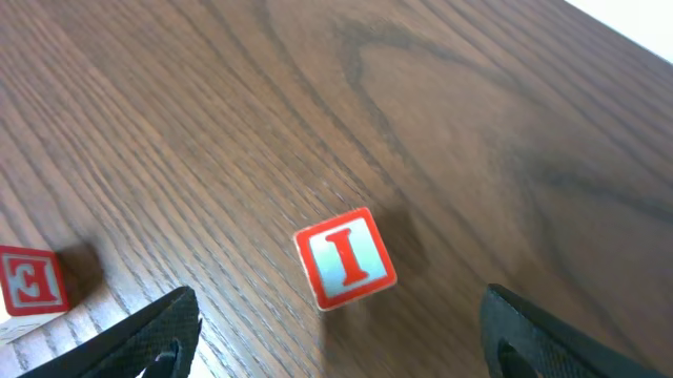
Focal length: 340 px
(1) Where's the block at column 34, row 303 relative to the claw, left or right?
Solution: Looks like left.
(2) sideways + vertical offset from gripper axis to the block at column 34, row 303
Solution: Move the gripper 0.119 meters to the left and 0.027 meters down.
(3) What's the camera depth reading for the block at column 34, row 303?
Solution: Roughly 0.134 meters.
